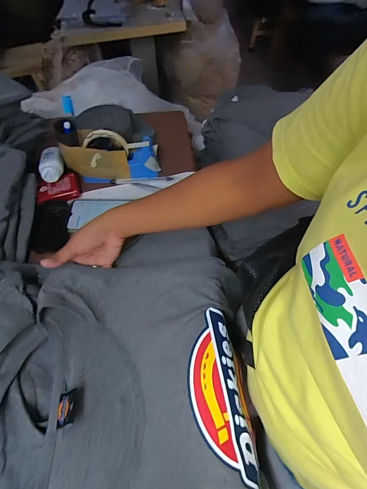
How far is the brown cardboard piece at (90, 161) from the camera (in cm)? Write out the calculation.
Edge pixels: (63, 158), (129, 166)
Physical span across the line of sight ≈ 13.4 cm
Span in pixels = √((129 − 63)² + (166 − 158)²) = 66 px
Focal length ≈ 270 px
Distance = focal length × physical span / span in pixels = 270 × 13.4 / 66 = 54.8 cm
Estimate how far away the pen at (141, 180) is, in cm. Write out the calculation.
Edge pixels: (109, 182), (173, 179)
Physical span across the line of sight ≈ 13.5 cm
Span in pixels = √((173 − 109)² + (182 − 179)²) = 64 px
Distance = focal length × physical span / span in pixels = 270 × 13.5 / 64 = 57.0 cm
